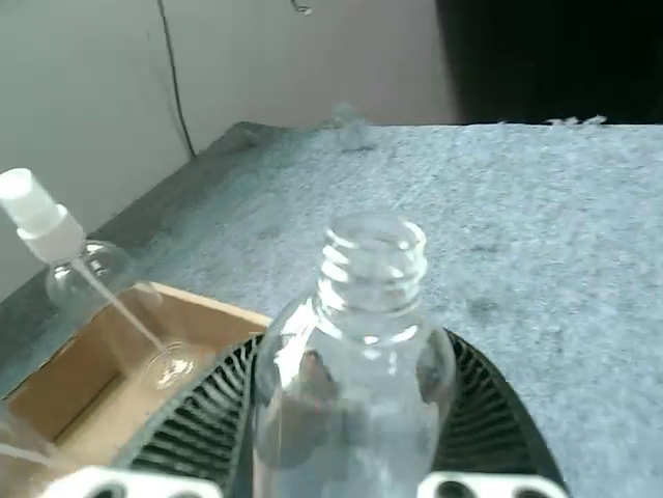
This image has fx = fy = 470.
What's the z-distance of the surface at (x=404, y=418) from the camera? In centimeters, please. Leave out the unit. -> 9.6
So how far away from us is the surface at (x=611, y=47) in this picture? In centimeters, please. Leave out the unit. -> 119.3
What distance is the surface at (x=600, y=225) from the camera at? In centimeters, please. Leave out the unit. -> 28.2
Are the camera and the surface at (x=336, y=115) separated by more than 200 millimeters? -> yes
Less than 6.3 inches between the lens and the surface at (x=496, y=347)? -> no
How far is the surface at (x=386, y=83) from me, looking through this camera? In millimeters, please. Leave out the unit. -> 890
